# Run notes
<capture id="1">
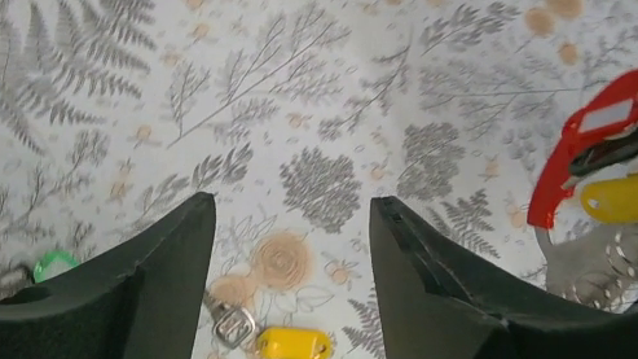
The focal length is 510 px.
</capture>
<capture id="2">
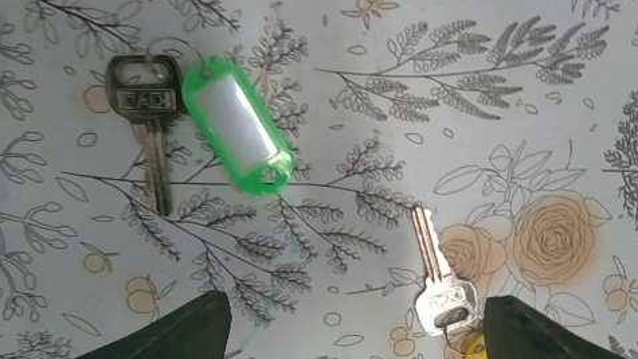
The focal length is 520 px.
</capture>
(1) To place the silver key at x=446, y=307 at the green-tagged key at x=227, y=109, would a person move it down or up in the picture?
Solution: Up
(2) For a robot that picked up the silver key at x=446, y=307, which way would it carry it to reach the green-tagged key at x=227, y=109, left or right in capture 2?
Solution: Left
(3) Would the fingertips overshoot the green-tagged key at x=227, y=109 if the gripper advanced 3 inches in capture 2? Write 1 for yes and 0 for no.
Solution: 1
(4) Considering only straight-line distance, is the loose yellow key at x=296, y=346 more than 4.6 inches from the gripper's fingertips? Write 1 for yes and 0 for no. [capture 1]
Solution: 1
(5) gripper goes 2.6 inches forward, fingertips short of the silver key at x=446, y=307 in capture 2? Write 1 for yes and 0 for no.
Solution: 0
